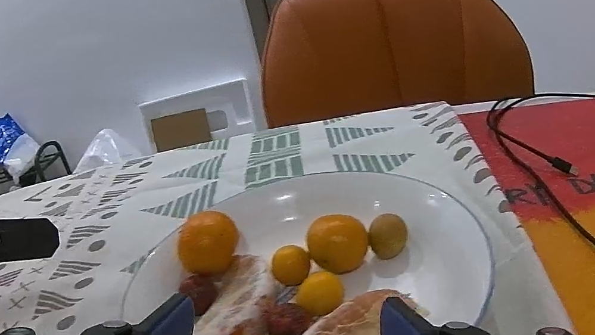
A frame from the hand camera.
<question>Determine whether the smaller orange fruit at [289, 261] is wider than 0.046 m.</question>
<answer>No.</answer>
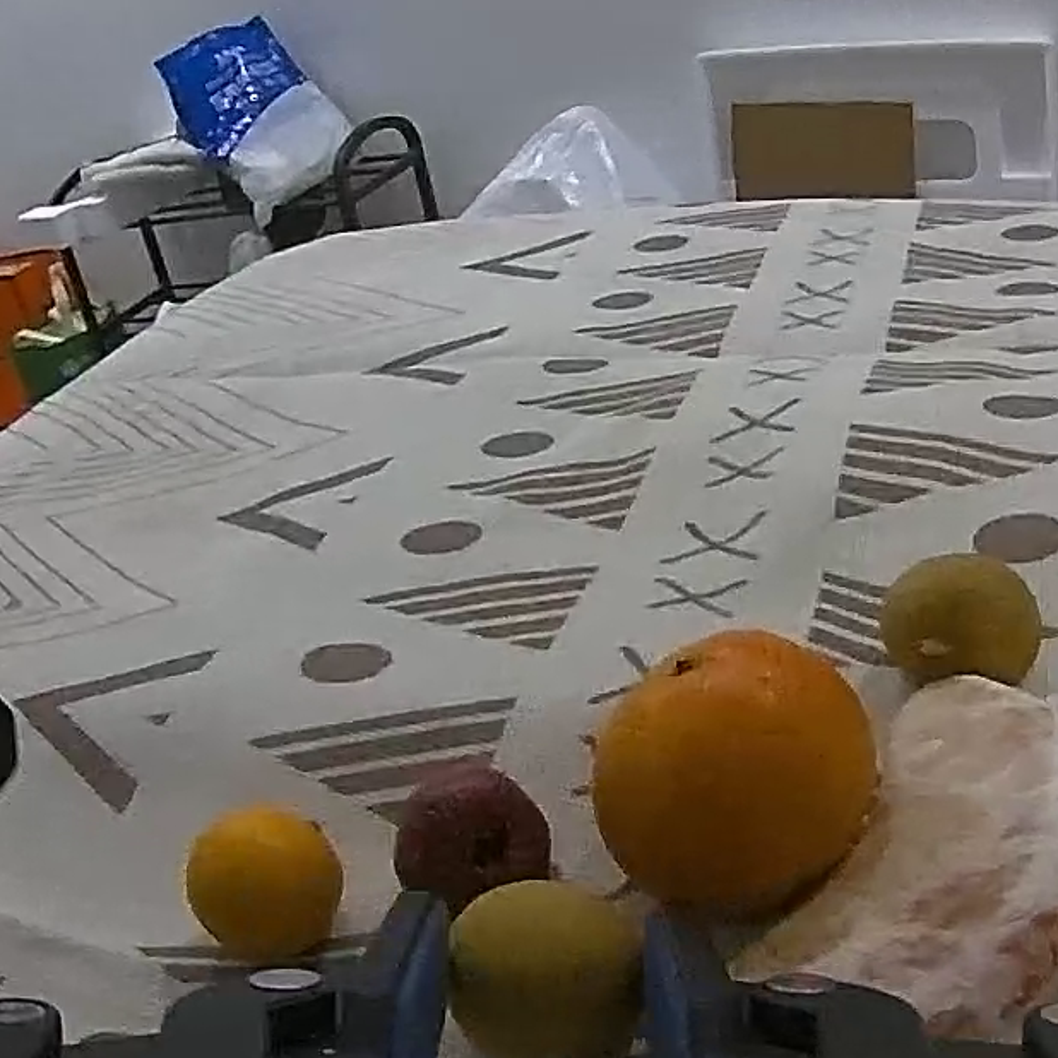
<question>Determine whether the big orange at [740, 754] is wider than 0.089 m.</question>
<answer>No.</answer>
